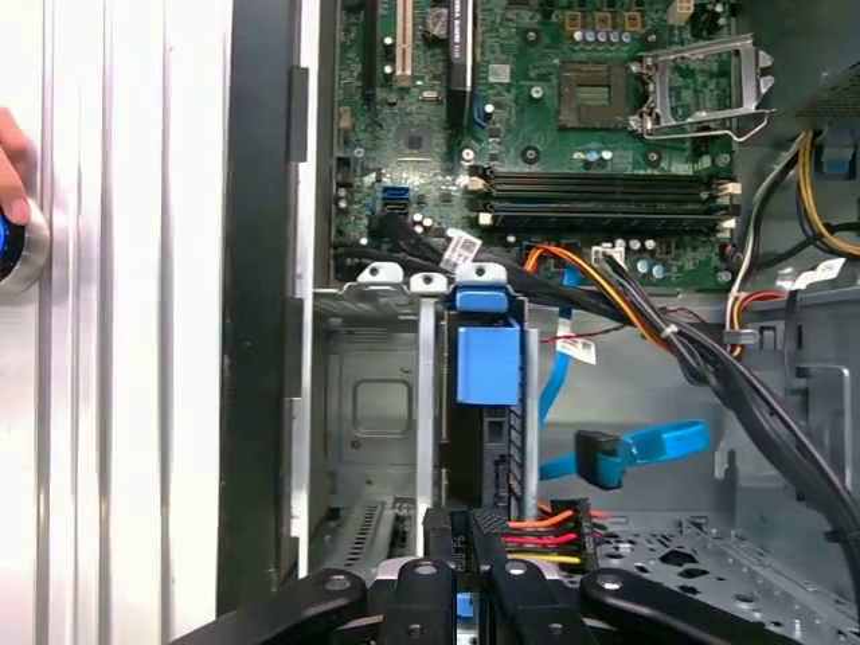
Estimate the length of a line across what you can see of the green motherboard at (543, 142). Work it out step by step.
Real size ≈ 24.2 cm
Edge pixels: (336, 140), (731, 145)
Size in pixels = sqrt((731 - 336)^2 + (145 - 140)^2) = 395 px
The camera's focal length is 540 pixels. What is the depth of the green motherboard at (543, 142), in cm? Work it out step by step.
Depth = focal length * real size / size in pixels = 540 * 24.2 / 395 = 33.1 cm
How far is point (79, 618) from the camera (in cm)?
33.7
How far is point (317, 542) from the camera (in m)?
0.266
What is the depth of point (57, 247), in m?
0.345
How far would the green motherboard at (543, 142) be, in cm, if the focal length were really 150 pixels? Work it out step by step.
Depth = focal length * real size / size in pixels = 150 * 24.2 / 395 = 9.2 cm
